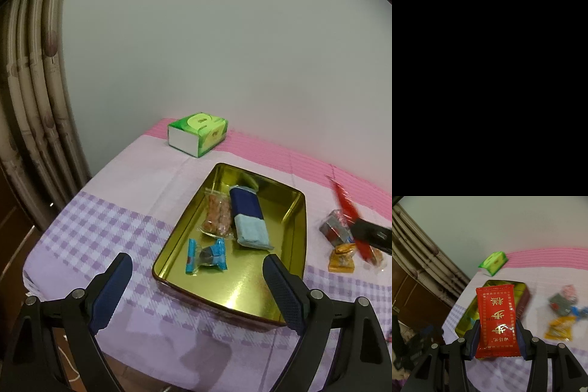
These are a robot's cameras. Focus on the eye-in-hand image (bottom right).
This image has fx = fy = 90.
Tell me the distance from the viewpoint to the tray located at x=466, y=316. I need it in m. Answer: 0.328
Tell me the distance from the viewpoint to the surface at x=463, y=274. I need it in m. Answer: 1.094
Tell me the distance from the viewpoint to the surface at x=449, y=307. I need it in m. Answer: 1.076
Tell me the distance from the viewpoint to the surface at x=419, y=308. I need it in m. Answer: 0.851
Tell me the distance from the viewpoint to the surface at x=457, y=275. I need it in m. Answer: 1.052
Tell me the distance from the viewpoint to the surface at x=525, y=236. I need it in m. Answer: 0.367
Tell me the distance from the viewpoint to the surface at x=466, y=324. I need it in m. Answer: 0.329
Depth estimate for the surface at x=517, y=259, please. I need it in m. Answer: 0.425
